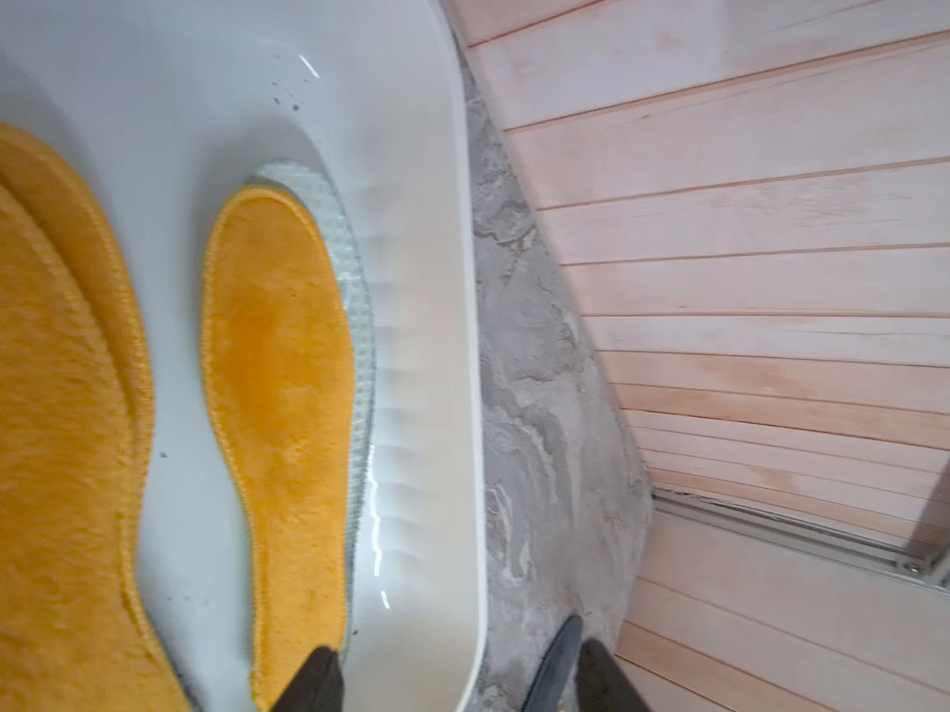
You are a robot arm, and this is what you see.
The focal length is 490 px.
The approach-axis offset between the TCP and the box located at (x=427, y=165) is 17.9 centimeters.
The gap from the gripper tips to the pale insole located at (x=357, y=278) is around 19.0 centimeters.
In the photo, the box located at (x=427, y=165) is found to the left of the gripper.
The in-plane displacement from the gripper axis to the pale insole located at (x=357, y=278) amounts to 5.3 centimeters left and 2.1 centimeters up.
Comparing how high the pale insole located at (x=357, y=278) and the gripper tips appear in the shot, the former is higher.
